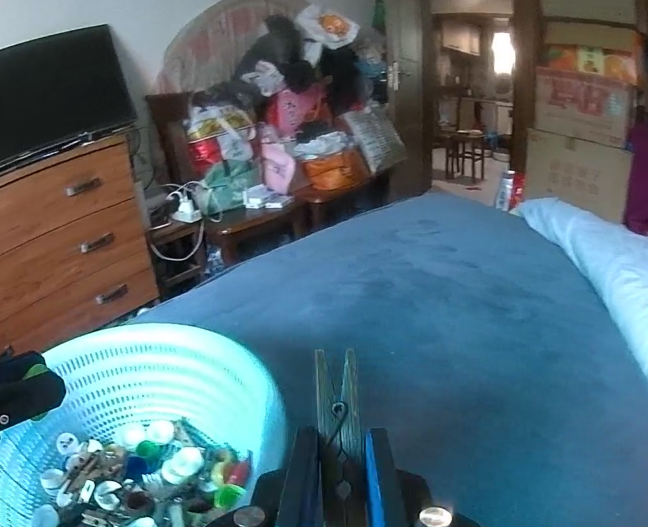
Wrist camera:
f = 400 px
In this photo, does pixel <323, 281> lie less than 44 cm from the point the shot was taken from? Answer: no
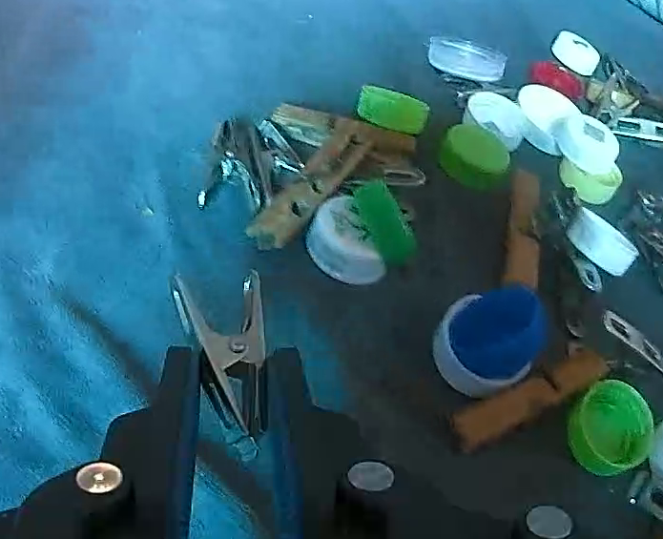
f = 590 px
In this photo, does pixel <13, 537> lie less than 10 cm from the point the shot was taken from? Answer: yes
